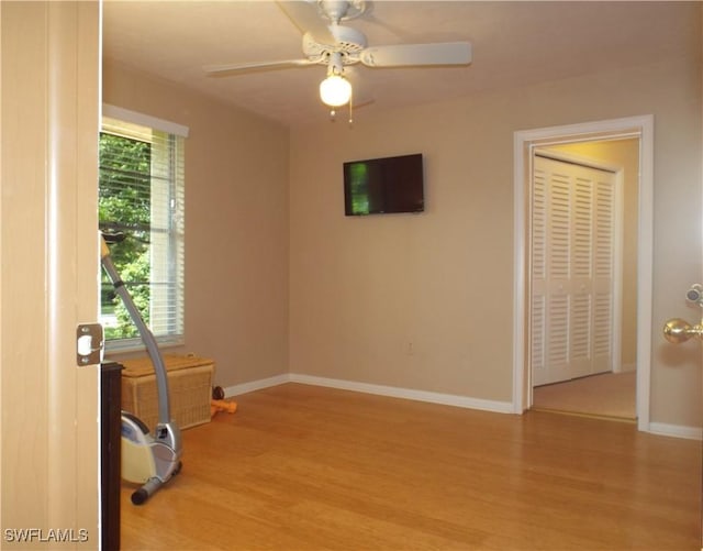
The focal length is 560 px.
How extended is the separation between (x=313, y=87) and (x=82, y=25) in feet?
12.0

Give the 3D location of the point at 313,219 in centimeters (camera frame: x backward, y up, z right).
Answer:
(-551, 56, -38)

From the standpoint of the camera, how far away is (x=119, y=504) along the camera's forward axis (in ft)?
7.07

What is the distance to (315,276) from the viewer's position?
550 centimetres

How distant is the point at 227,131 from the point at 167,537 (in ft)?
11.4

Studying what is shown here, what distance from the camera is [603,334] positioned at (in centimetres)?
613

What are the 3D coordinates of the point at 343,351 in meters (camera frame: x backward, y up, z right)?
(-5.34, -0.73, -0.08)

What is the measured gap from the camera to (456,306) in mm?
4703

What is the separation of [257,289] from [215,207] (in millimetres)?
906

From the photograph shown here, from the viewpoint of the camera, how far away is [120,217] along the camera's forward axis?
4074 mm

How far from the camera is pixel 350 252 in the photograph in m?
5.29

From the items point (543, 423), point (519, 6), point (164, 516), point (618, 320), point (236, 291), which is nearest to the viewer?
point (164, 516)

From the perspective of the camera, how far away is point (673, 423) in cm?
380

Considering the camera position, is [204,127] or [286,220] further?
[286,220]

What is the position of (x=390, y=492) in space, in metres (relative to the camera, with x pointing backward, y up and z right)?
(-2.82, -1.10, 0.20)

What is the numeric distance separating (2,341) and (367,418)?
3.63 metres

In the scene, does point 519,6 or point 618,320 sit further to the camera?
point 618,320

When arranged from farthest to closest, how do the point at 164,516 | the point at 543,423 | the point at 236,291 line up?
the point at 236,291
the point at 543,423
the point at 164,516

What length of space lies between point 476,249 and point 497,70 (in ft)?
4.57

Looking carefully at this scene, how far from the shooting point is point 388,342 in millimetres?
5070

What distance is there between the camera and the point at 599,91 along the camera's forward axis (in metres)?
4.06

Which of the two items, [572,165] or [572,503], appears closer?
[572,503]

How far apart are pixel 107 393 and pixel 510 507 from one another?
188cm
